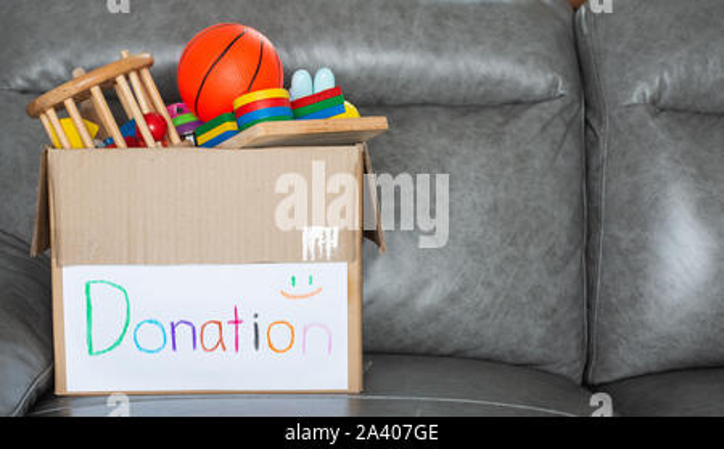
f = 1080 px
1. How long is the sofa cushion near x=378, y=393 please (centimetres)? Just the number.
64
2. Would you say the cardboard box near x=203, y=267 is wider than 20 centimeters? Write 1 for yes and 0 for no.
1
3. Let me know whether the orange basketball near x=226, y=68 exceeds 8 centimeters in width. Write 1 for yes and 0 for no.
1
